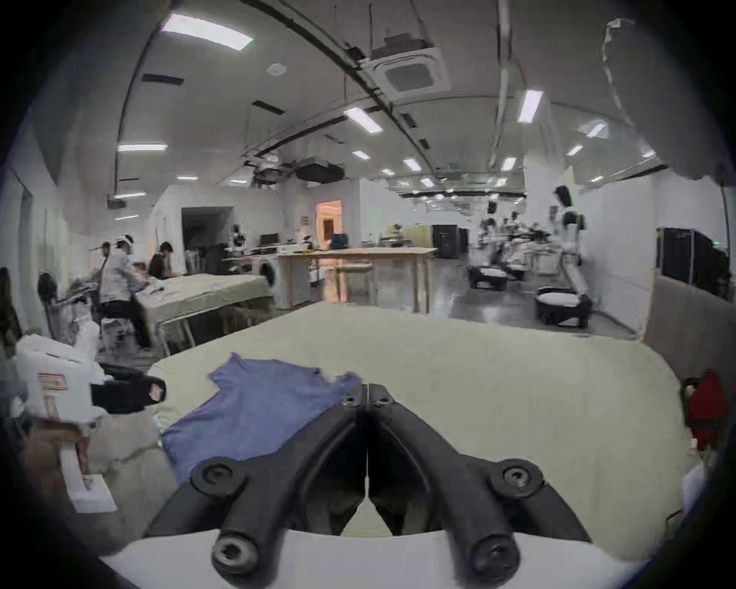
is point (397, 313) nearer to camera compared to point (230, 338)
(yes/no)
Answer:
No
is point (367, 282) nearer to camera compared to point (349, 324)
(yes/no)
Answer:
No
is point (499, 244) nearer to camera compared to point (474, 221)
(yes/no)
Answer:
Yes
Between point (397, 313) and point (474, 221), what's the distance? Tell me briefly.
Answer:
About 759 cm, straight-line.
